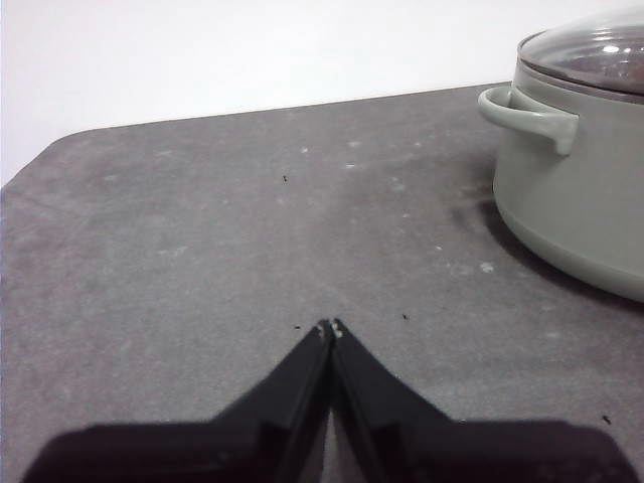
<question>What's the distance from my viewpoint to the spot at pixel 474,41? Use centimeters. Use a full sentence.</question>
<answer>The spot at pixel 474,41 has a depth from the camera of 75.2 centimetres.</answer>
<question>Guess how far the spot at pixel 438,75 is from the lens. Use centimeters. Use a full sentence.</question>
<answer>The distance from the camera to the spot at pixel 438,75 is 77.5 centimetres.</answer>
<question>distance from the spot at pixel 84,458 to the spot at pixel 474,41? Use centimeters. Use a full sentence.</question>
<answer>The distance of the spot at pixel 84,458 from the spot at pixel 474,41 is about 82.8 centimetres.</answer>
